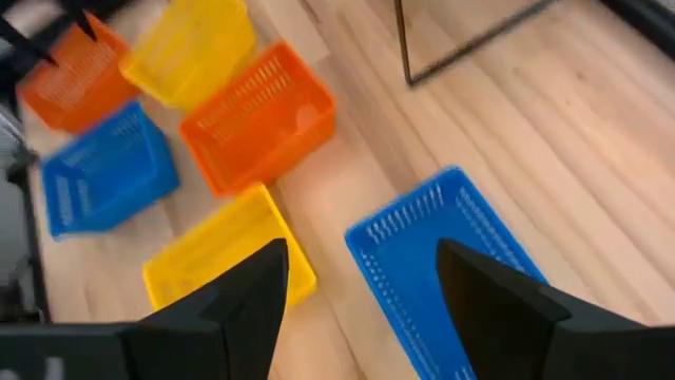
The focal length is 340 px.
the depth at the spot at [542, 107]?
13 in
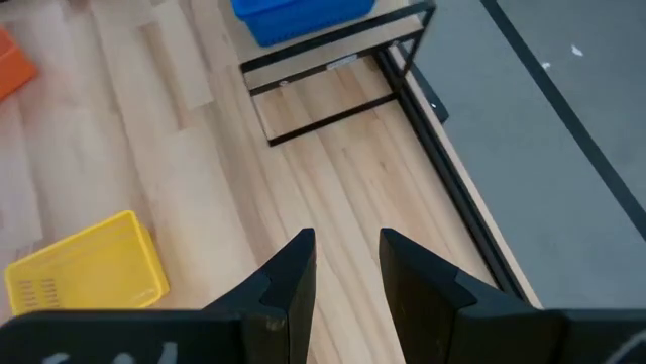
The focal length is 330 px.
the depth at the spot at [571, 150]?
54 in
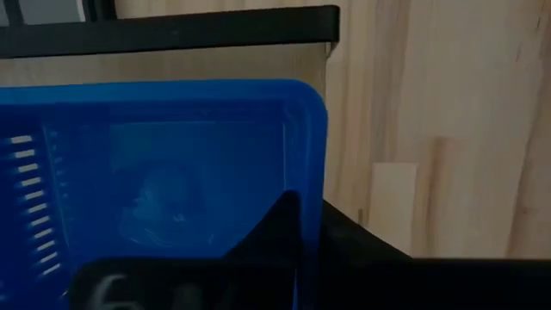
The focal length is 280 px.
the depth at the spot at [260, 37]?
3 in
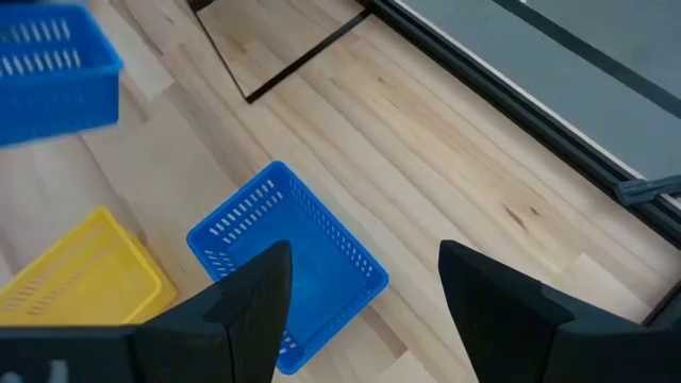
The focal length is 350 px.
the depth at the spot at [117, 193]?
16 in
